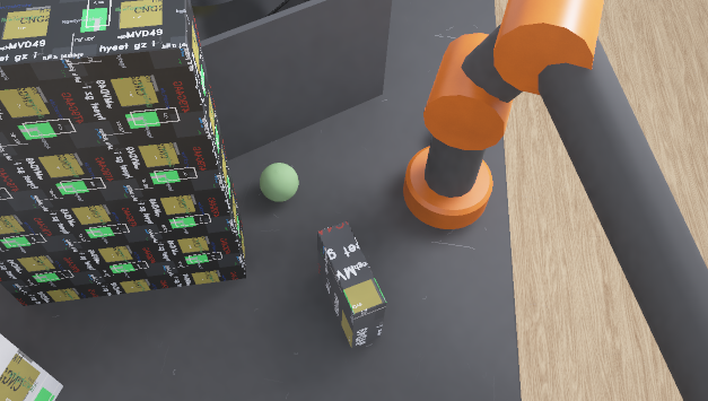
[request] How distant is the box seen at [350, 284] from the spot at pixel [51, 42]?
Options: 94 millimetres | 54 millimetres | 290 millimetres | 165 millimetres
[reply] 290 millimetres
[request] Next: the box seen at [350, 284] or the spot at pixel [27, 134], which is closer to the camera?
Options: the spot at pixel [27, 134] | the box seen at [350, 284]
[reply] the spot at pixel [27, 134]
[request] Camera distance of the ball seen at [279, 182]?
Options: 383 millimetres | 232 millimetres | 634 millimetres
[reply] 634 millimetres
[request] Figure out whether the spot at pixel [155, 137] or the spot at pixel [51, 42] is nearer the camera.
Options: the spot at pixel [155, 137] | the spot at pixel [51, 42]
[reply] the spot at pixel [51, 42]
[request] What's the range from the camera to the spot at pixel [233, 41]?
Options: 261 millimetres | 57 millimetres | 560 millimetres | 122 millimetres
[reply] 560 millimetres
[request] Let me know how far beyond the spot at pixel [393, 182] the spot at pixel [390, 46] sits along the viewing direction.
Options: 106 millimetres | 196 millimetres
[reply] 106 millimetres
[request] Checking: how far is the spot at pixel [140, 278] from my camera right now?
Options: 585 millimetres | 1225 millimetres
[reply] 585 millimetres
